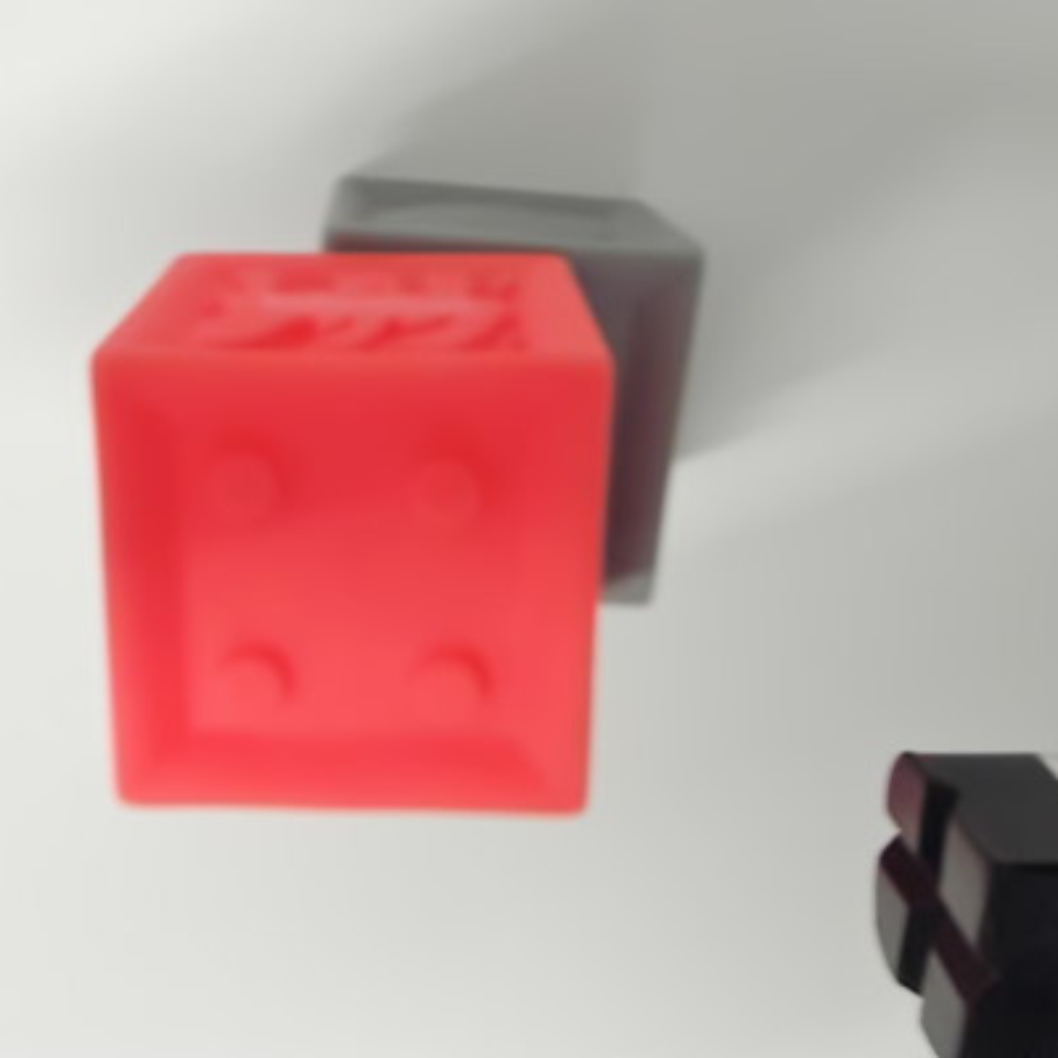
Would the red cube @ (353, 448) go between two walls 7 cm apart? (yes/no)
=> yes
So which is further, the red cube @ (353, 448) or the grey cube @ (636, 263)? Reply in plain English.
=> My answer is the grey cube.
